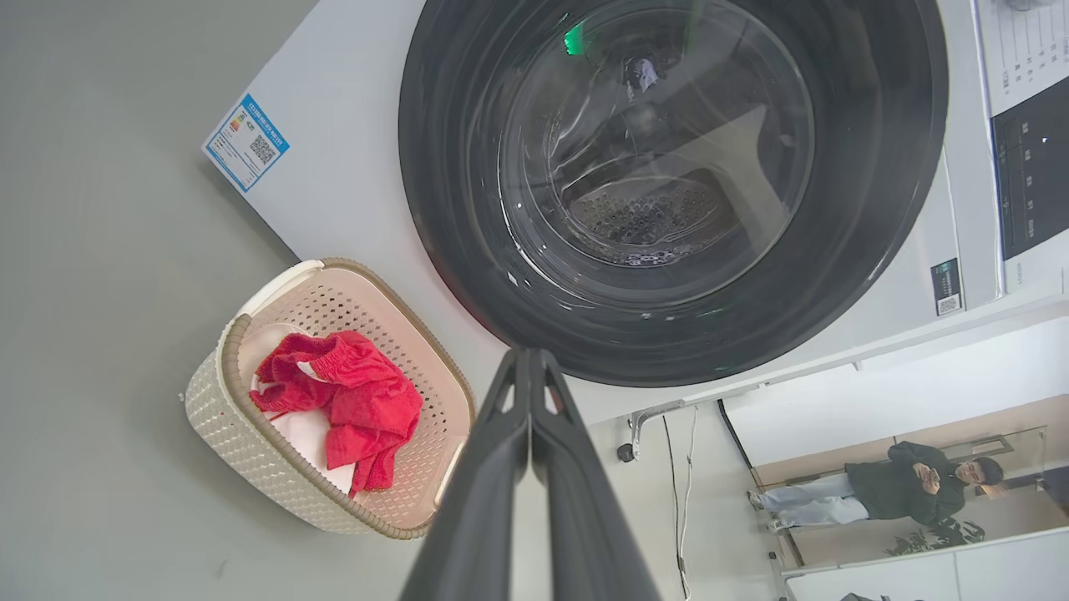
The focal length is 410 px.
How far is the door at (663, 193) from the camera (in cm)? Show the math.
Actual span ≈ 44.1 cm
Edges: (407, 193), (926, 193)
Apparent span = 926 − 407 = 519 px
Distance from the camera = focal length × actual span / apparent span = 410 × 44.1 / 519 = 34.8 cm
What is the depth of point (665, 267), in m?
0.47
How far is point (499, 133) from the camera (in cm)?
40.4
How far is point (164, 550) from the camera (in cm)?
33.7
